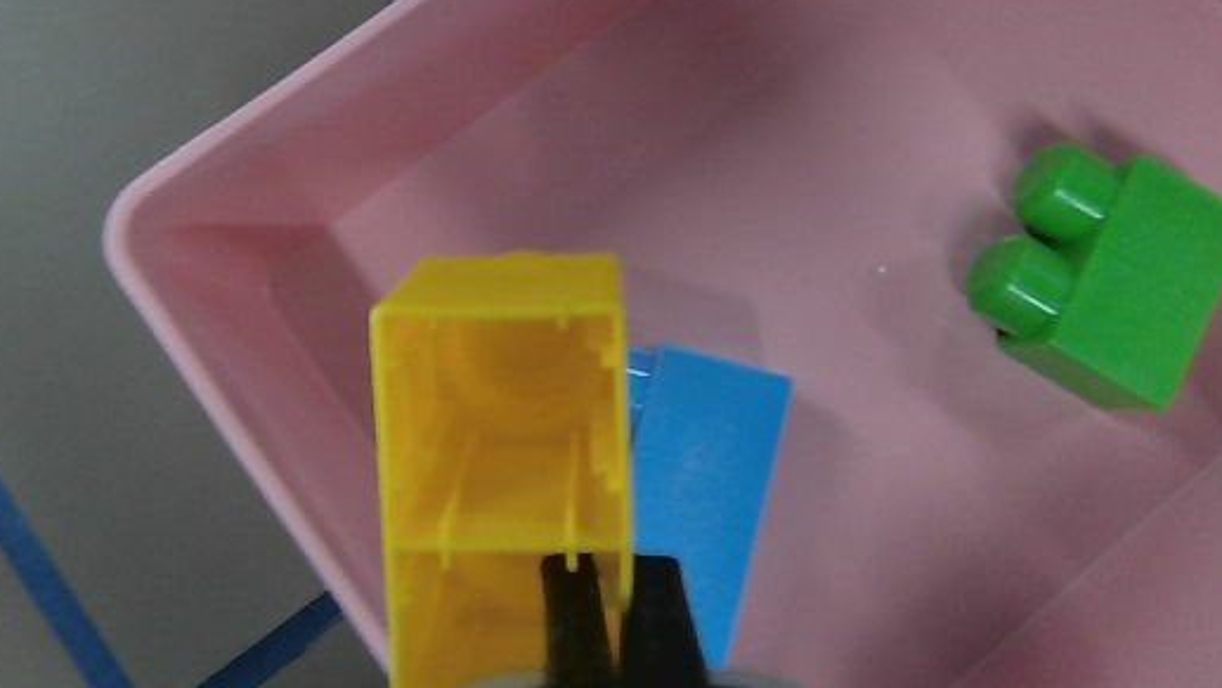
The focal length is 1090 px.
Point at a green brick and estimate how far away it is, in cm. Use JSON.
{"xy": [1102, 296], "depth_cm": 28.9}
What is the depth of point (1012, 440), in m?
0.316
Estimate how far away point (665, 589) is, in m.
0.142
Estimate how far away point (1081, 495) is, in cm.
31.5
